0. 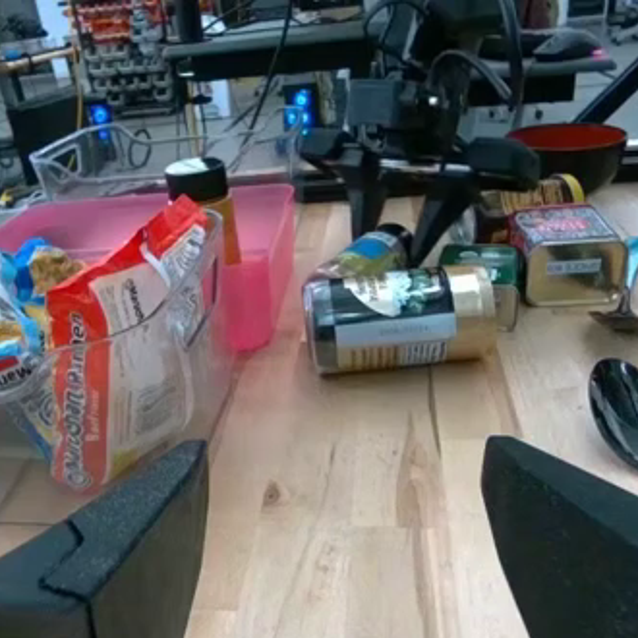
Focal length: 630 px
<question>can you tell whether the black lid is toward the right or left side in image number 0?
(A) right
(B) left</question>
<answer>B</answer>
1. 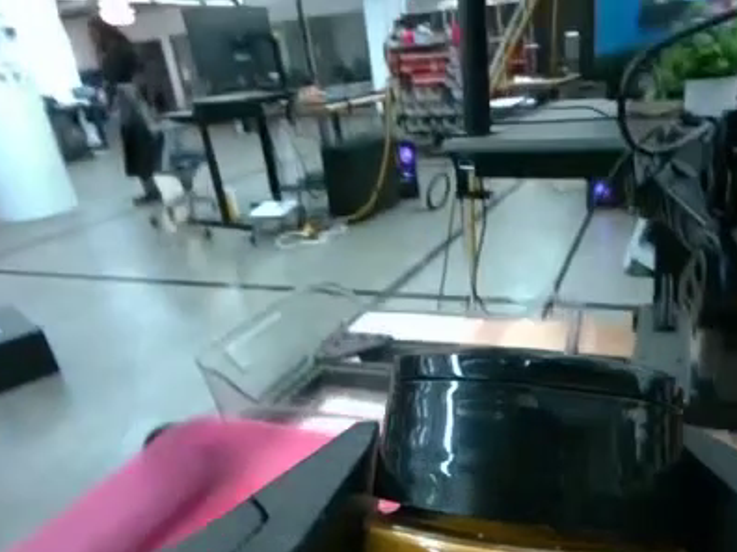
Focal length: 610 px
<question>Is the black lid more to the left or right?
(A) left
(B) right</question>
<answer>B</answer>
